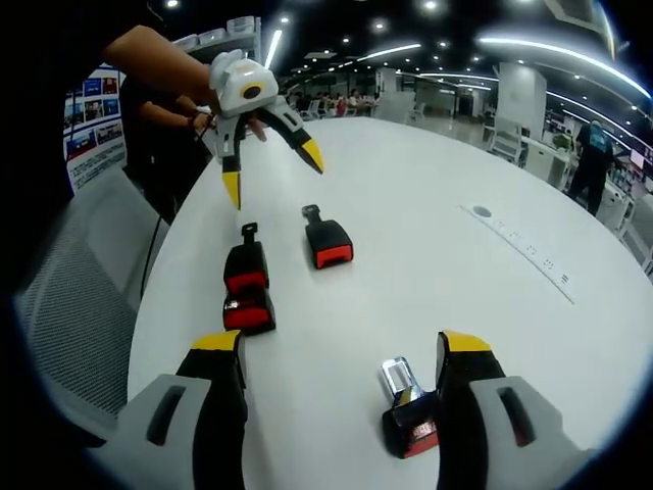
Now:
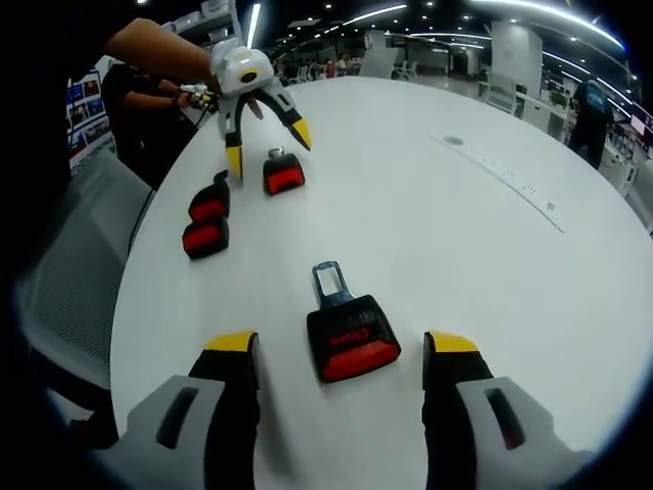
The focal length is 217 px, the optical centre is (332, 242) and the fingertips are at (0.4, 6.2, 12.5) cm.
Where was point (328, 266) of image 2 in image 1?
[394, 363]
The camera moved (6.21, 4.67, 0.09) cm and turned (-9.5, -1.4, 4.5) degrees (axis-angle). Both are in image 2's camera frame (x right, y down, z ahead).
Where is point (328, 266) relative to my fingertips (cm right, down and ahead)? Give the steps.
In image 1: (394, 363)
Lens distortion: too large to triangulate
Depth ≈ 17.6 cm
Right of the camera = (x − centre x) × depth ÷ focal length = (328 − 332) × 17.6 ÷ 217 = -0.3 cm
Down from the camera = (y − centre y) × depth ÷ focal length = (266 − 242) × 17.6 ÷ 217 = 1.9 cm
From the fingertips = (right, down, depth) − fingertips = (-0.3, 1.9, 17.6) − (0.4, 6.2, 12.5) = (-0.7, -4.3, 5.1) cm
Between the fingers? no
